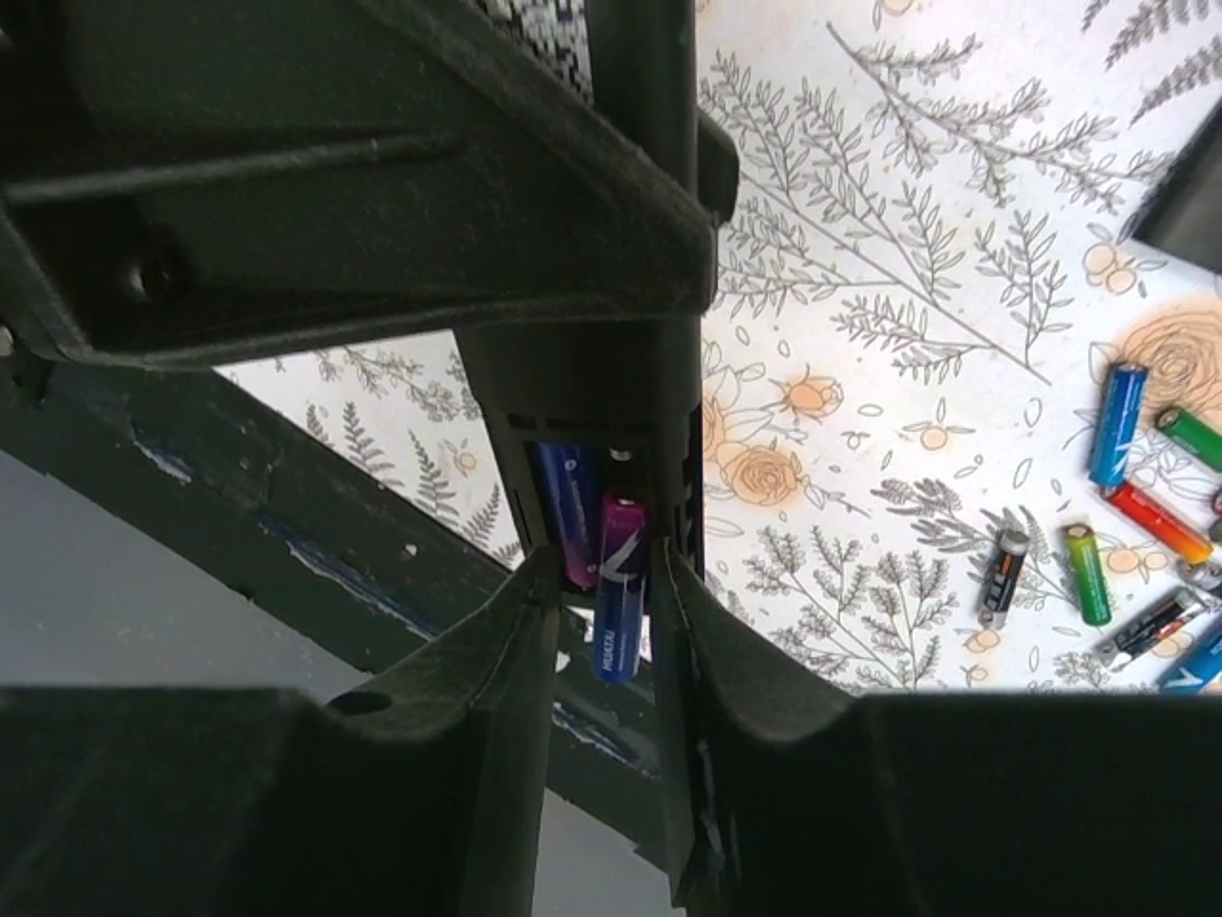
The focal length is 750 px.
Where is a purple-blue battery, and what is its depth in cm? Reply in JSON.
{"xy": [625, 516], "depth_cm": 14.0}
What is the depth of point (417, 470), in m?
0.33
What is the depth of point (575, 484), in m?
0.14
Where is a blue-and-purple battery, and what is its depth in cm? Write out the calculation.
Position in the image: (1121, 405)
Opposite edges: (1104, 486), (1130, 363)
Span in the image = √((1130 − 1104)² + (486 − 363)²) = 126 px
Physical span ≈ 4.4 cm
Distance from the camera = focal length × physical span / span in the image = 750 × 4.4 / 126 = 26.2 cm
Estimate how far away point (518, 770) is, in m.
0.10
